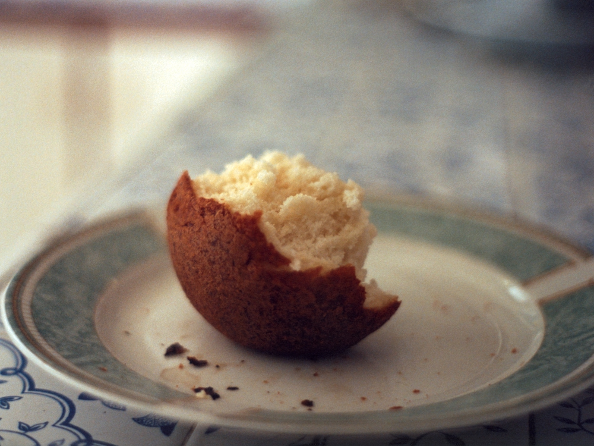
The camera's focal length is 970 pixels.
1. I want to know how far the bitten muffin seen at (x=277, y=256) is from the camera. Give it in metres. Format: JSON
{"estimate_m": 0.264}
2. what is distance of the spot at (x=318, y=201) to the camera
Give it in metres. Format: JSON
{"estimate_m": 0.288}
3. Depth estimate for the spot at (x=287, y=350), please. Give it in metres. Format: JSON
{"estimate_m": 0.276}
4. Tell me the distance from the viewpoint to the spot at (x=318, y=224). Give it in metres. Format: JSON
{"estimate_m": 0.282}
